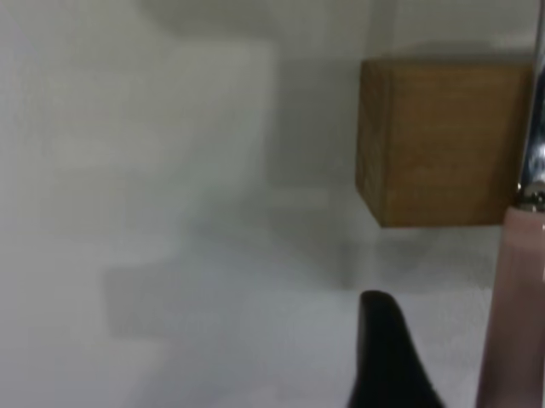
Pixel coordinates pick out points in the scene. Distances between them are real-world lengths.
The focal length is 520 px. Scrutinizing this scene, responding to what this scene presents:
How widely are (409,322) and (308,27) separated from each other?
8.7cm

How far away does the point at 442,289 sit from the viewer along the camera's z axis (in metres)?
0.15

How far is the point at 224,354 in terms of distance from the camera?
0.504ft

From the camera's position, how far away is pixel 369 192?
0.387 feet

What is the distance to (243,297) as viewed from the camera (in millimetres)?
148

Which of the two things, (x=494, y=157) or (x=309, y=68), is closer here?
(x=494, y=157)

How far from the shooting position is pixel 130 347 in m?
0.15

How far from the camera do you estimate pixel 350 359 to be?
0.512 ft

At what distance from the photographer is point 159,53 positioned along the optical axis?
0.13 metres

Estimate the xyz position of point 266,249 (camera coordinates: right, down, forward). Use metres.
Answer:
(-0.003, 0.011, 0.144)

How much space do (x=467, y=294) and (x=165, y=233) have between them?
0.09 m

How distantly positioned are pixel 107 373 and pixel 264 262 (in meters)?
0.06

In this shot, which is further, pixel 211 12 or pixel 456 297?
pixel 456 297

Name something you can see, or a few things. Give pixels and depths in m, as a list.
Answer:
- pink handle [515,314]: 0.101 m

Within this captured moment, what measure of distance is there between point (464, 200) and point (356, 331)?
0.202ft

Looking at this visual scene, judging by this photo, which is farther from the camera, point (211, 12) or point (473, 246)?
point (473, 246)

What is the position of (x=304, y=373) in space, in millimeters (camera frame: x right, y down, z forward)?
(8, 49, 157)

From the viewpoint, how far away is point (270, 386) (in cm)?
15.8
